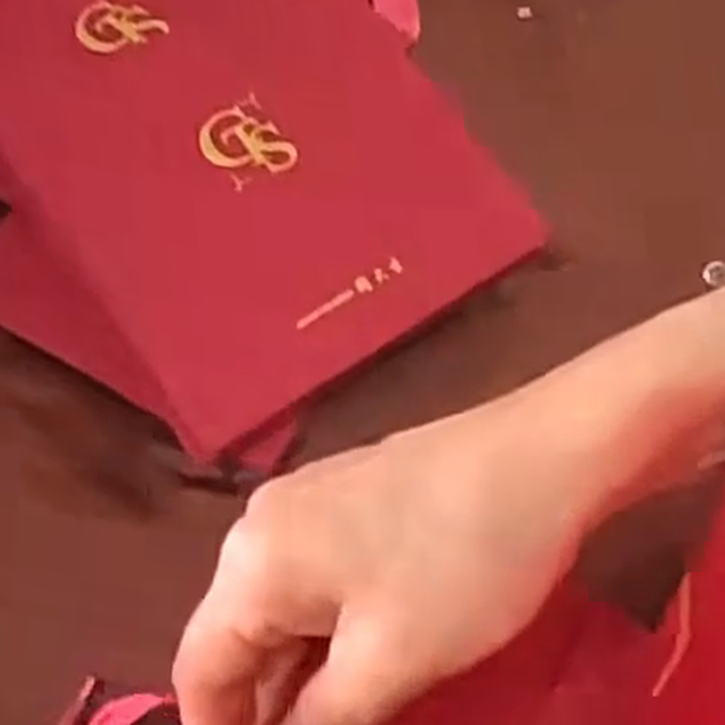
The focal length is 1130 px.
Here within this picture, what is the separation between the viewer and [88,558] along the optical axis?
36.6 centimetres

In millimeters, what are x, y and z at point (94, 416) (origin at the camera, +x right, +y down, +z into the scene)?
(-89, 18, 381)

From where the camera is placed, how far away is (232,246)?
0.388 m

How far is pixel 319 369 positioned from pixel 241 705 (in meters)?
0.139

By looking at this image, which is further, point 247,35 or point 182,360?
point 247,35

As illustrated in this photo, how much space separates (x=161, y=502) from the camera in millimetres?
372

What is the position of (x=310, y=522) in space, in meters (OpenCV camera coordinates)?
(-0.012, 0.036, 0.255)

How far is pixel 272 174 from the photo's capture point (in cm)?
39.5

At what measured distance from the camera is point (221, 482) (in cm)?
37.3

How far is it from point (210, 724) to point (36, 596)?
119mm

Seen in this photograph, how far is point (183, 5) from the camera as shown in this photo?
43.9 centimetres

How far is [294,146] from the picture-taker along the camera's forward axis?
39.9cm

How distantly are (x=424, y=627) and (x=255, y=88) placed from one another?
232 millimetres

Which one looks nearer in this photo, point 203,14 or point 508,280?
point 508,280

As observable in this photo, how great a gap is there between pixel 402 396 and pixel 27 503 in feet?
0.416

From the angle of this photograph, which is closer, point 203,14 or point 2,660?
point 2,660

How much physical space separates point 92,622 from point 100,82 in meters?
0.198

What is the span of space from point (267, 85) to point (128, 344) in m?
0.104

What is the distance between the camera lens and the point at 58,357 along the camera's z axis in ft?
1.301

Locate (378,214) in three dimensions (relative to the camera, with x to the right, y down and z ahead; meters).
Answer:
(0.006, -0.050, 0.388)

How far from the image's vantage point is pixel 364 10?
429 mm
